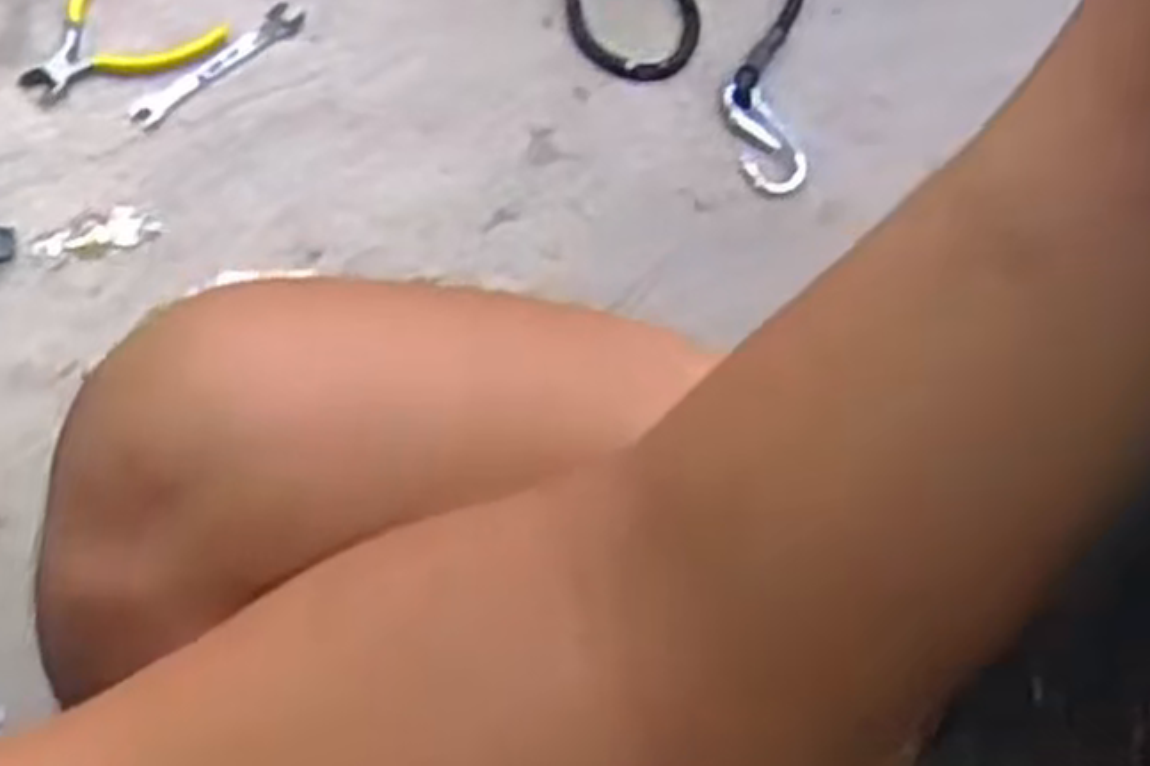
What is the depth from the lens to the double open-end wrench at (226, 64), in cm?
77.9
